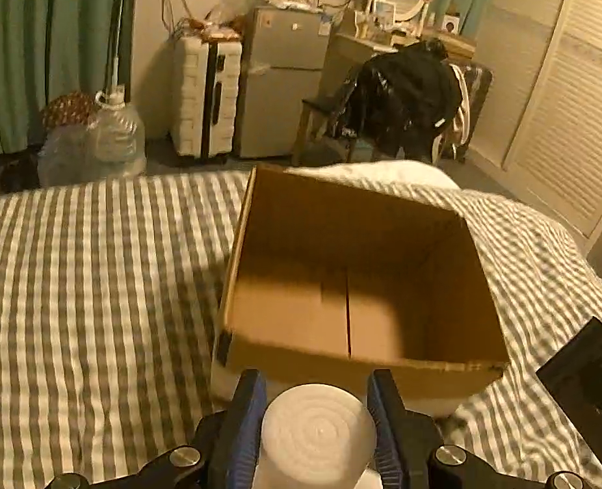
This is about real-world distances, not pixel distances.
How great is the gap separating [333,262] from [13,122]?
210.1 centimetres

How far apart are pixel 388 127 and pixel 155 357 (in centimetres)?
119.1

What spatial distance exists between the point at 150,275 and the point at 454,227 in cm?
30.7

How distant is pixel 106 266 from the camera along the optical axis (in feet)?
1.214

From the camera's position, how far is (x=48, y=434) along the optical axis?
0.241 metres

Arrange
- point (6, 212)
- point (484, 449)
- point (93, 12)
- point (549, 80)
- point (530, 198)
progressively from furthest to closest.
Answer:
point (530, 198)
point (549, 80)
point (93, 12)
point (6, 212)
point (484, 449)

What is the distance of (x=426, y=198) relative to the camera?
599mm

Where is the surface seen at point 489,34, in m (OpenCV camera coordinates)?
(1.278, -1.486, 2.282)

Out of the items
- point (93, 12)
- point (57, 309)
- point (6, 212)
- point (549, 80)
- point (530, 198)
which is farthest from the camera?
point (530, 198)

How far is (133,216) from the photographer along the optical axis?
1.381 ft

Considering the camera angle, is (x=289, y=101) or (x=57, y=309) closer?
(x=57, y=309)

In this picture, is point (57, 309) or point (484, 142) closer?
point (57, 309)

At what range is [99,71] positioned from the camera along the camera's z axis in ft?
5.865

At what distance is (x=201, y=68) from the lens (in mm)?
1574

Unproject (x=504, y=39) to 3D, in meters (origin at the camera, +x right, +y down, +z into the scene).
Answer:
(1.333, -1.402, 2.178)

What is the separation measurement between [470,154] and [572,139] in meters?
0.811

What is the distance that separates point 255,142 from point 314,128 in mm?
379

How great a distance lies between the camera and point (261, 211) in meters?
0.376

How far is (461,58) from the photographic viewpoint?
200.0 cm

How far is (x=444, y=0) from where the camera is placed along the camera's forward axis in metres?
2.123

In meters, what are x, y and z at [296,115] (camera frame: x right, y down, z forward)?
(-0.028, -0.658, 1.972)

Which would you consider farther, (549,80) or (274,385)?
(549,80)

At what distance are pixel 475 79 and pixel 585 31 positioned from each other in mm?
796
